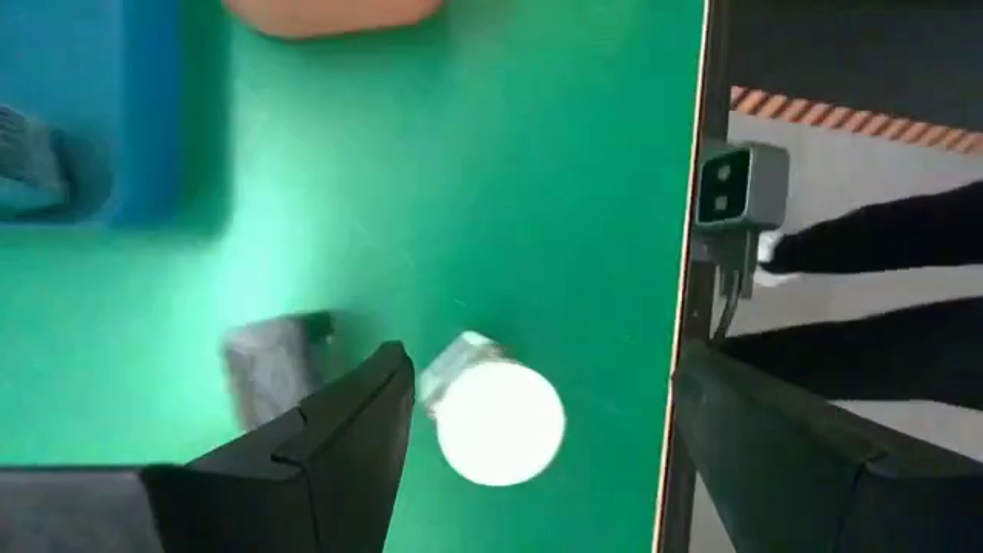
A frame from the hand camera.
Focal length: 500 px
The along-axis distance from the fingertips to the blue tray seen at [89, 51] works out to 180 mm.
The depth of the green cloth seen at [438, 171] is 288 mm.
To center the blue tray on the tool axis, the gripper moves 219 mm left and 80 mm up.
